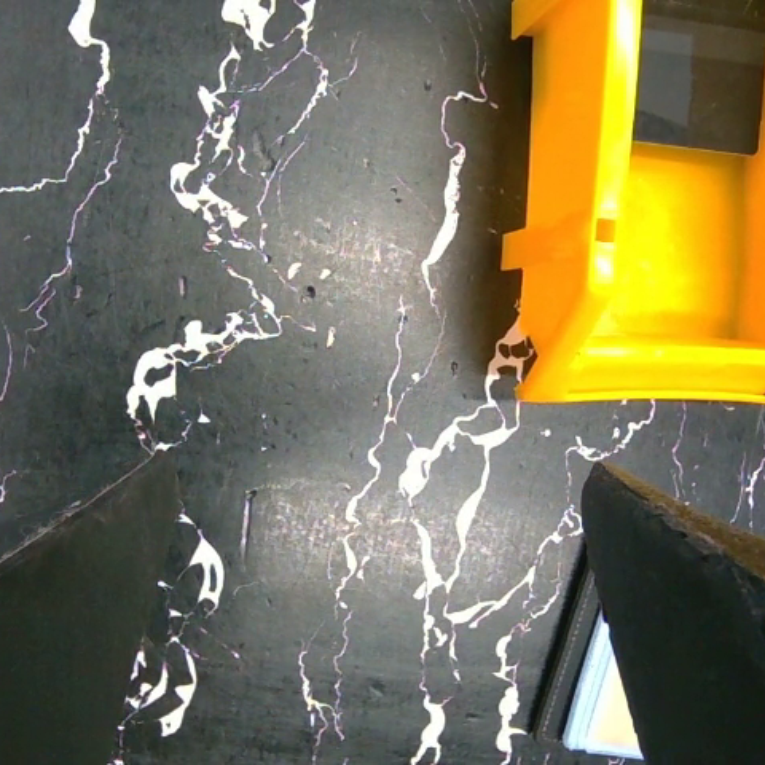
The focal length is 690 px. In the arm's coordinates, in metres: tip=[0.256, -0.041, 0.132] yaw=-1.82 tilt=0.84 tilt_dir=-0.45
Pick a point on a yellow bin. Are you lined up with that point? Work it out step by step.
Yellow bin: pixel (732, 271)
Spot straight below the gripper: (309, 415)
Gap right in the picture ≈ 0.179 m
Gap up in the picture ≈ 0.060 m
Picture right, in the arm's axes = (cos(yaw), sin(yaw)) = (cos(-1.82), sin(-1.82)) = (-0.247, -0.969)
Picture up, in the arm's axes = (-sin(yaw), cos(yaw)) = (0.969, -0.247)
Move = gap right × picture right + gap up × picture up = 0.179 × (-0.247, -0.969) + 0.060 × (0.969, -0.247) = (0.014, -0.188) m
Target = tip + move = (0.256, -0.041) + (0.014, -0.188) = (0.270, -0.229) m
Length of the move = √(0.014² + (-0.188)²) = 0.189 m
Lined up (within 0.02 m)? 0.189 ≥ 0.02, so no
